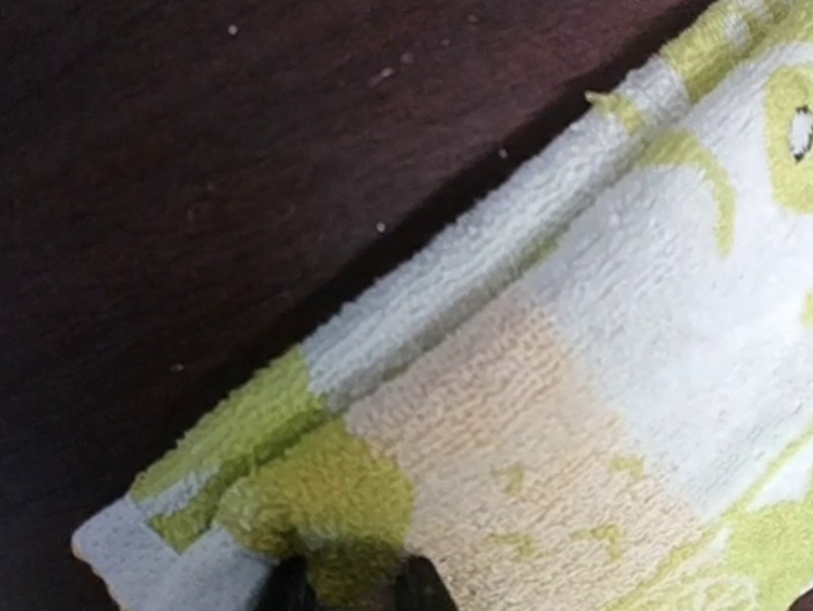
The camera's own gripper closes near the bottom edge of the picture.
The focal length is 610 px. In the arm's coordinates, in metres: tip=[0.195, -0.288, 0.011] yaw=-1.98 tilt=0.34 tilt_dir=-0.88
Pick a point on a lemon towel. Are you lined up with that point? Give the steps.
Lemon towel: at (626, 400)
Spot straight below the gripper: (355, 584)
Error right in the picture ≈ 0.041 m
Error up in the picture ≈ 0.034 m
Picture right, in the arm's axes = (cos(yaw), sin(yaw)) = (cos(-1.98), sin(-1.98)) = (-0.398, -0.917)
Picture up, in the arm's axes = (-sin(yaw), cos(yaw)) = (0.917, -0.398)
Move = error right × picture right + error up × picture up = 0.041 × (-0.398, -0.917) + 0.034 × (0.917, -0.398) = (0.015, -0.051) m
New position = tip + move = (0.195, -0.288) + (0.015, -0.051) = (0.210, -0.339) m
Distance to move = √(0.015² + (-0.051)²) = 0.053 m
Lined up (within 0.02 m)? 0.053 ≥ 0.02, so no
